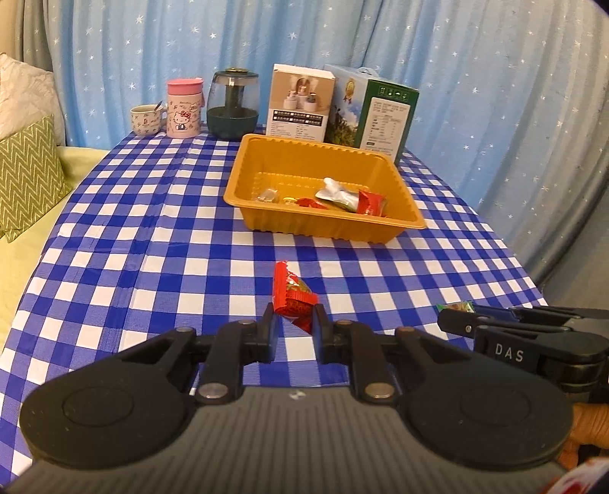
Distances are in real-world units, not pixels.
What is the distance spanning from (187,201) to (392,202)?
324 millimetres

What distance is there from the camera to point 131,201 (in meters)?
0.390

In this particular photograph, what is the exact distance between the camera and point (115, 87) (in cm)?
82.6

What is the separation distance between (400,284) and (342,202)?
0.165m

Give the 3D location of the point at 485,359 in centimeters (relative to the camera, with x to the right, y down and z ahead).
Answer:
(5.4, 3.4, 6.3)

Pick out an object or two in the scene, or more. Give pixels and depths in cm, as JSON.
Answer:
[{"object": "red candy", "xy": [293, 300], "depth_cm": 14.1}]

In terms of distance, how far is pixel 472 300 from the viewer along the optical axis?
1.130 ft

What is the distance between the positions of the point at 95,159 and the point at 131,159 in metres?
0.588

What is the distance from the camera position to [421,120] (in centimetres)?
81.6

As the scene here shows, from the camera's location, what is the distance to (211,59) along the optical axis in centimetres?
73.8

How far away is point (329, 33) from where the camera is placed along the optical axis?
23.94 inches

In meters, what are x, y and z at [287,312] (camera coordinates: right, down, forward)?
(-0.005, 0.037, 0.140)

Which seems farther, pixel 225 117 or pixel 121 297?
pixel 225 117

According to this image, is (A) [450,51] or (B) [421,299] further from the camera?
(A) [450,51]

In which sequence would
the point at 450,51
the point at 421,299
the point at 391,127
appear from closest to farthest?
1. the point at 421,299
2. the point at 391,127
3. the point at 450,51

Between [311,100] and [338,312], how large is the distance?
17.83 inches

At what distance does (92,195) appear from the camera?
38.4cm

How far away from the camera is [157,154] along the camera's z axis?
1.711 feet
